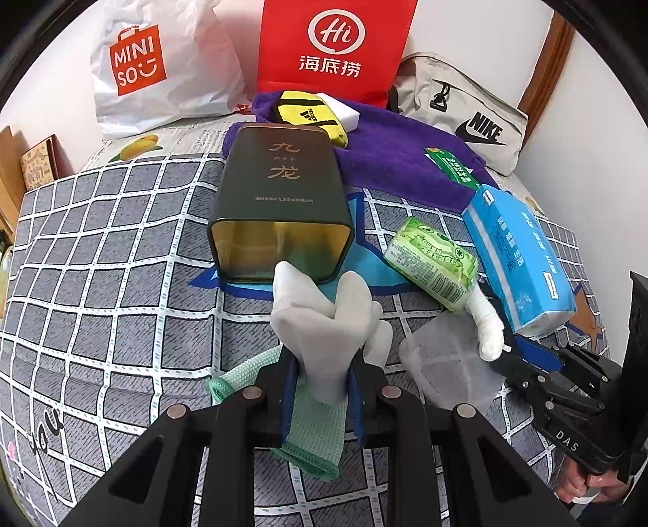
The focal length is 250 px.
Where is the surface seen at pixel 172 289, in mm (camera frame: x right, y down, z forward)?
(-98, 5, 145)

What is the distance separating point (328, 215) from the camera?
12.7 cm

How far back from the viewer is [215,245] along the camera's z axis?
131 mm

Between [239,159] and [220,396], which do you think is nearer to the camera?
[220,396]

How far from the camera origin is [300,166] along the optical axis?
145 millimetres

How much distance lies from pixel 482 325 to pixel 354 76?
0.396 meters

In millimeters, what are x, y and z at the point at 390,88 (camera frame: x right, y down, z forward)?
(122, -333, 320)

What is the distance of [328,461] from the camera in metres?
0.087

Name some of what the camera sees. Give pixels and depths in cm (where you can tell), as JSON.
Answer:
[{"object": "white bag", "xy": [162, 65]}, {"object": "yellow pouch", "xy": [312, 116], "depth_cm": 24.5}, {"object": "red bag", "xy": [336, 45]}, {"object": "beige bag", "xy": [466, 110], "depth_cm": 31.8}]

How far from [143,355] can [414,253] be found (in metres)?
0.194

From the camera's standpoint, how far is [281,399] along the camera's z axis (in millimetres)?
75

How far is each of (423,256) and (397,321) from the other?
0.165ft

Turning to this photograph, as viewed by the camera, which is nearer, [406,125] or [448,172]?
[448,172]

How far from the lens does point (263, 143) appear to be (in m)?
0.155

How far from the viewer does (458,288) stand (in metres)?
0.164

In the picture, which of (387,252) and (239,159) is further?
(387,252)

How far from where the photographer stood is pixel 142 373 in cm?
11.4

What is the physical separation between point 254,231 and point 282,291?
0.121 feet
